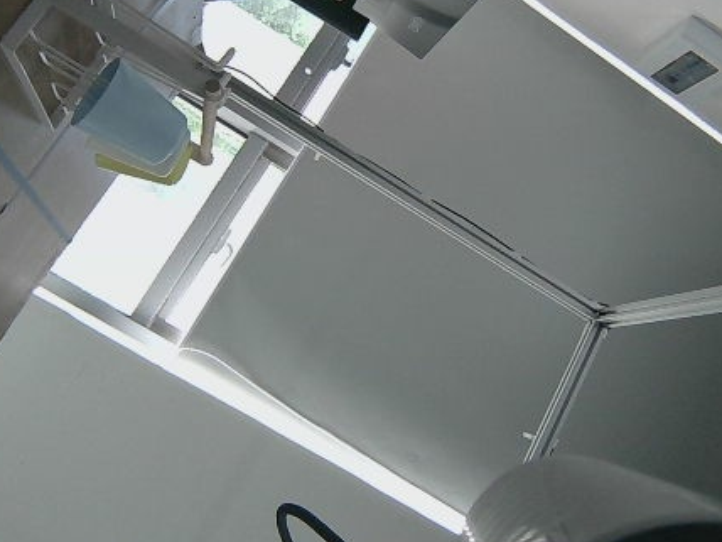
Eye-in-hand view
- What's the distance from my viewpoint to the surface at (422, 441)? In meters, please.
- 2.63 meters
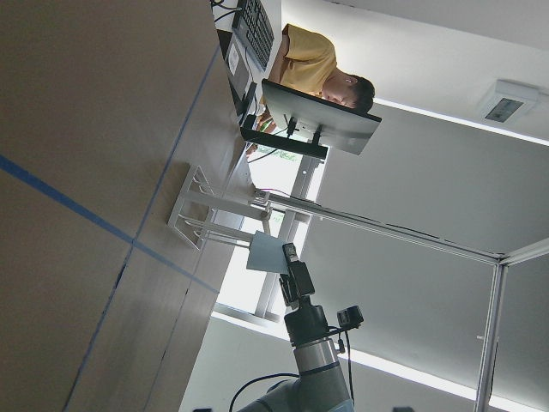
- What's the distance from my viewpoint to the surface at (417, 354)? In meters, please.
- 2.41 meters
